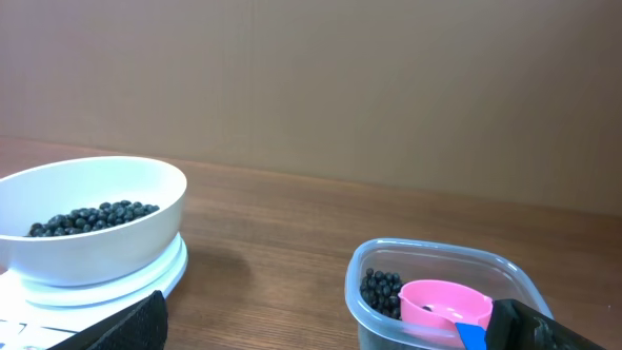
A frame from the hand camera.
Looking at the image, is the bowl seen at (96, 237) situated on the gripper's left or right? left
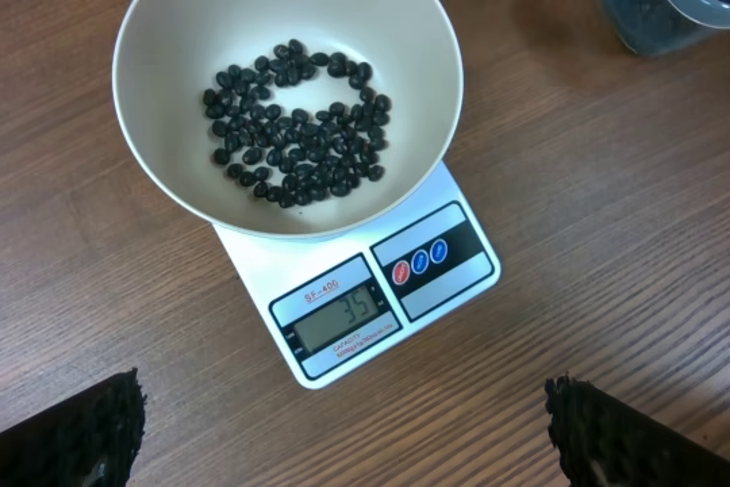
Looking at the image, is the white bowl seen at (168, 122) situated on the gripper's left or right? left
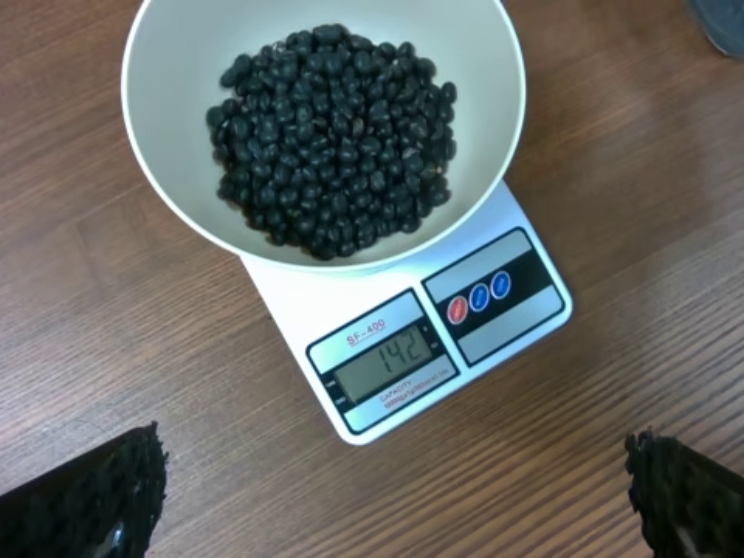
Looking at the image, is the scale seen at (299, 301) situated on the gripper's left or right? left
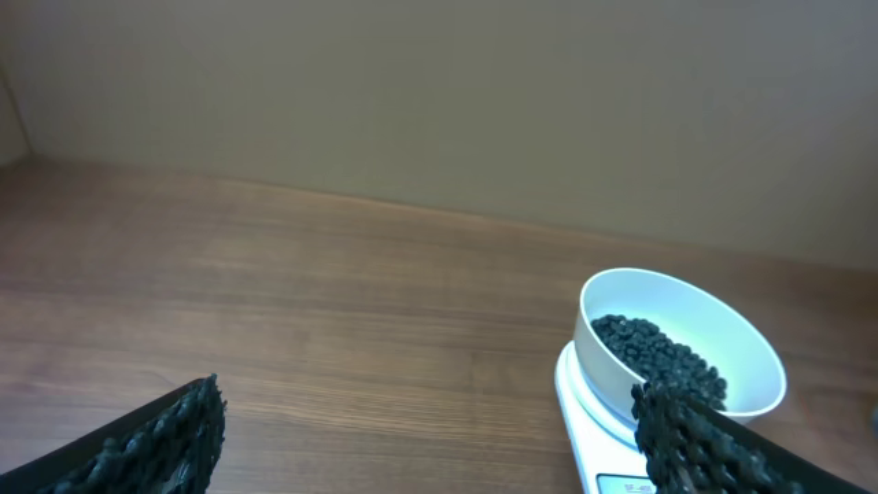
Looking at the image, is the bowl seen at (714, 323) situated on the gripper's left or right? right
